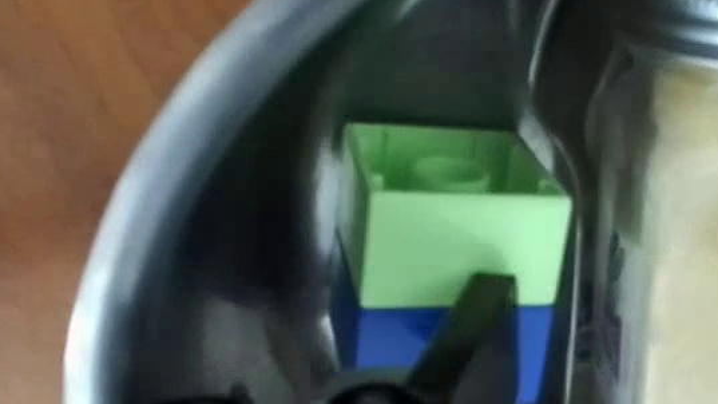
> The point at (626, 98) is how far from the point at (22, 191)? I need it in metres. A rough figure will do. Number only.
0.11
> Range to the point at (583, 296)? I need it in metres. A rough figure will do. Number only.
0.18
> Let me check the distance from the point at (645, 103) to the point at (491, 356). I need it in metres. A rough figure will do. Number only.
0.05
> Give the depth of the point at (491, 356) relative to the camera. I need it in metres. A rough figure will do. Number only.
0.13
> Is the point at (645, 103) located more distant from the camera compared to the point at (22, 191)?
No
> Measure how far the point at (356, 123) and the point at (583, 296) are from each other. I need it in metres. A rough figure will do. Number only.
0.05
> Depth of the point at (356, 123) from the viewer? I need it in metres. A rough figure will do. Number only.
0.18
